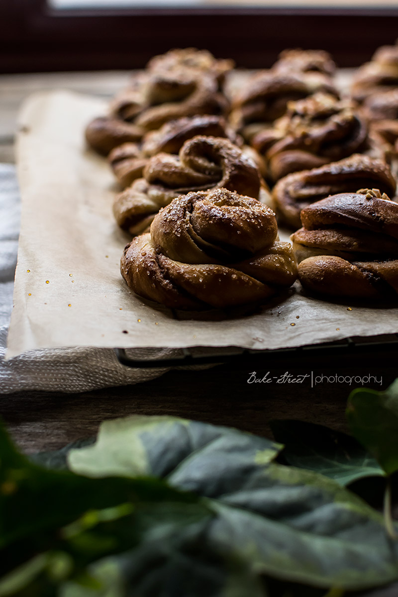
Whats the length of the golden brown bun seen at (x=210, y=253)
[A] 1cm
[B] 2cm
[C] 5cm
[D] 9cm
[D] 9cm
